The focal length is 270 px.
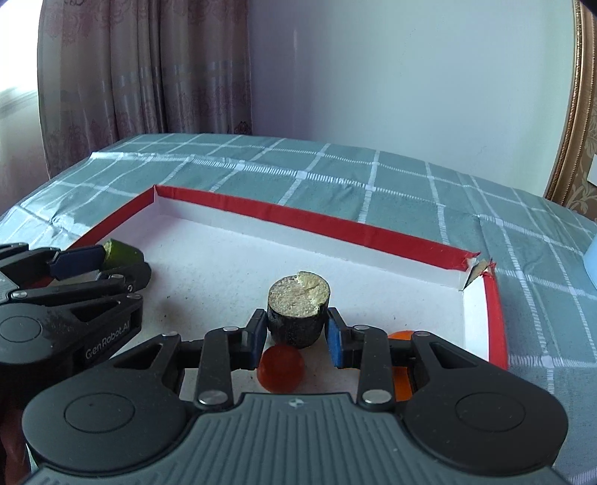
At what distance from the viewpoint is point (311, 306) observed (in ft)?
0.429

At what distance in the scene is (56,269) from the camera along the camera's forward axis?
12.8 cm

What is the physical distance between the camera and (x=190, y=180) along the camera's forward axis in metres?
0.350

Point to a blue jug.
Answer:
[592,261]

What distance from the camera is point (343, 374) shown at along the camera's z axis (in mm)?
151

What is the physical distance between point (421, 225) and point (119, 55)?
90.2 centimetres

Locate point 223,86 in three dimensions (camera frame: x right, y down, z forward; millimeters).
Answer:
(-301, -685, 1010)

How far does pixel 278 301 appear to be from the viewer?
0.134m

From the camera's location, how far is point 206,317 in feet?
0.589

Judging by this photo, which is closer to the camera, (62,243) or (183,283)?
(183,283)

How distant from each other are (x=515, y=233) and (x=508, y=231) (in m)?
0.012

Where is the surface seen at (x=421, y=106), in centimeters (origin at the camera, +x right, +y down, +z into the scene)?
(42.7, -48.1, 78.8)

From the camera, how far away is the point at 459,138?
0.770 meters

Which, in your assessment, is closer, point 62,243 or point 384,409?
point 384,409

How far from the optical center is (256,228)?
0.245 m

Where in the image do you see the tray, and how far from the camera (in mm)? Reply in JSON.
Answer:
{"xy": [298, 220], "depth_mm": 229}

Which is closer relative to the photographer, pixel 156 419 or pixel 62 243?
pixel 156 419

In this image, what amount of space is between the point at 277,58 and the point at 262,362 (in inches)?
46.17

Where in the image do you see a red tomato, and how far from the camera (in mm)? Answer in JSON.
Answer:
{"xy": [282, 367], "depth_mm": 134}

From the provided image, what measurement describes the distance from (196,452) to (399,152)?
1.042 metres
